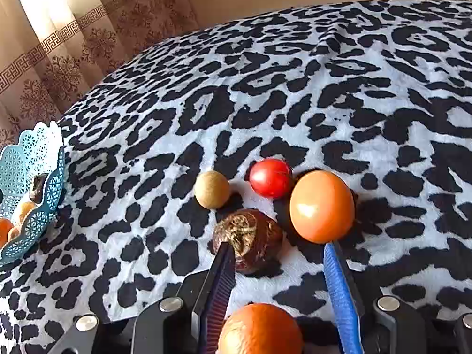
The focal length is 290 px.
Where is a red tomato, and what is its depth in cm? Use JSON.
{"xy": [270, 178], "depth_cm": 18.7}
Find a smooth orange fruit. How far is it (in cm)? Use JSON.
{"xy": [259, 339], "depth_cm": 10.2}
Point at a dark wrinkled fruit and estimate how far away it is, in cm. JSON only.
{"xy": [254, 235], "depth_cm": 15.9}
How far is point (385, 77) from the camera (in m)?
0.252
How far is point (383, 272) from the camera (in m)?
0.145
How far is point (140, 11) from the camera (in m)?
1.104
